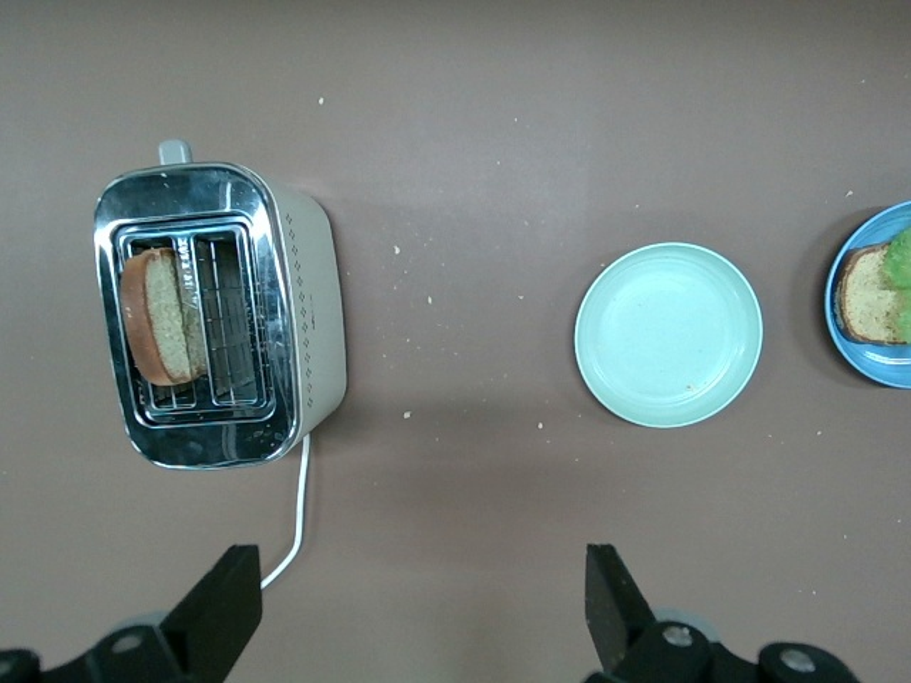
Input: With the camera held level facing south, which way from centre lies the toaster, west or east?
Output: East
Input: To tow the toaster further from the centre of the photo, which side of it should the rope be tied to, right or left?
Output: Left
